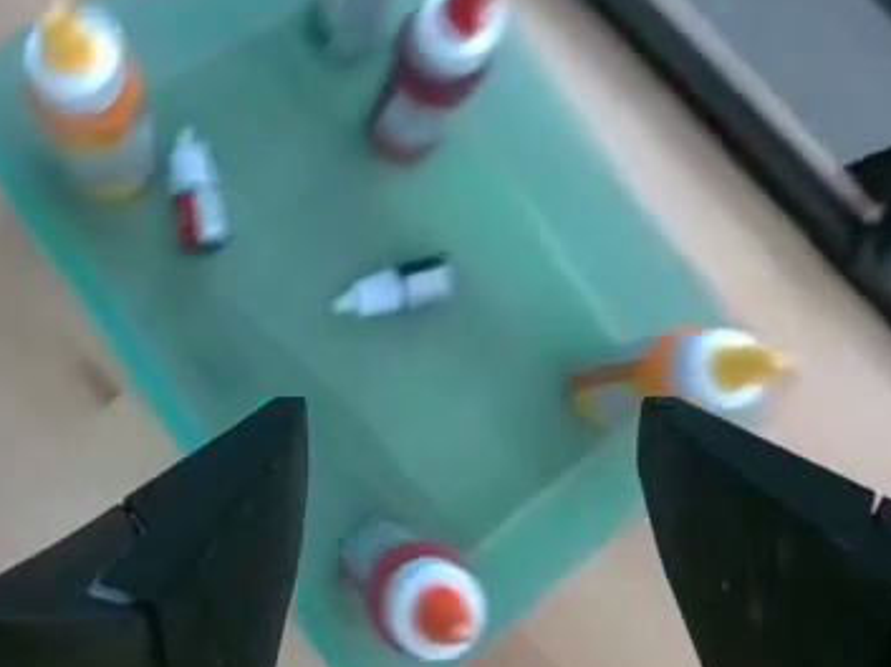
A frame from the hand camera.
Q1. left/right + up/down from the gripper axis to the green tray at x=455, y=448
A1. Move the gripper 7 millimeters to the right and 122 millimeters down.

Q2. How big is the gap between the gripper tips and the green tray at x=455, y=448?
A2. Distance is 238 millimeters.

